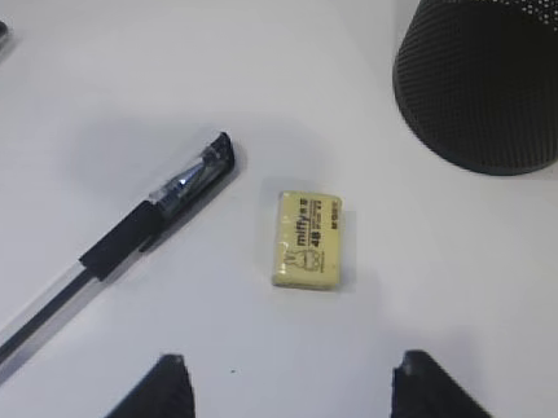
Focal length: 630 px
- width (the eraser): 22 mm
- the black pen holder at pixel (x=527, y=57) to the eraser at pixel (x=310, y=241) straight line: 87 mm
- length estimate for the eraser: 34 mm
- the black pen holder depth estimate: 188 mm
